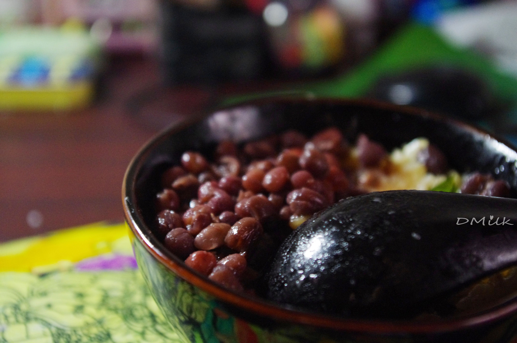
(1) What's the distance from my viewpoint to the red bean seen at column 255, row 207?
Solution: Somewhere near 7.7 inches.
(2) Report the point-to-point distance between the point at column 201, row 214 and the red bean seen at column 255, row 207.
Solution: It's about 0.6 inches.
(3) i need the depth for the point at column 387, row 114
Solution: Roughly 9.4 inches from the viewpoint.
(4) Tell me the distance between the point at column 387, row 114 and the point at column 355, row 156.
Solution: Approximately 0.7 inches.
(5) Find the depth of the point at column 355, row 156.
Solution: Roughly 9.4 inches from the viewpoint.
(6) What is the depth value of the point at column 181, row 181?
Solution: Roughly 8.2 inches.
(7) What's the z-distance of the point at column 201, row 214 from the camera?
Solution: 7.6 inches, roughly.
